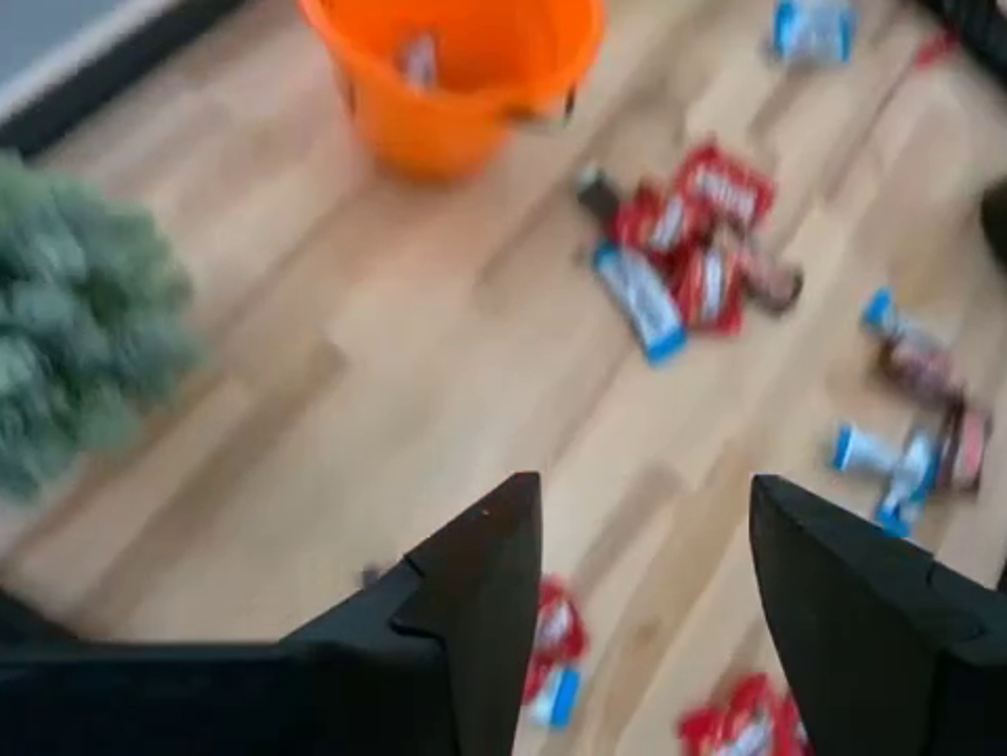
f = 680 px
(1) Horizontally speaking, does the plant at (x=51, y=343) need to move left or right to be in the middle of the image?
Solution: right
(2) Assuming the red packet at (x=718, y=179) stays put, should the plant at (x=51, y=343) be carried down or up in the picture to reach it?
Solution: up
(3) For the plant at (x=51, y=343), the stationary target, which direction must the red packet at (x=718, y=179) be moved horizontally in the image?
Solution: left
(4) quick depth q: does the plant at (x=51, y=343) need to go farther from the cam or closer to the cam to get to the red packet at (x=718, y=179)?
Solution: farther
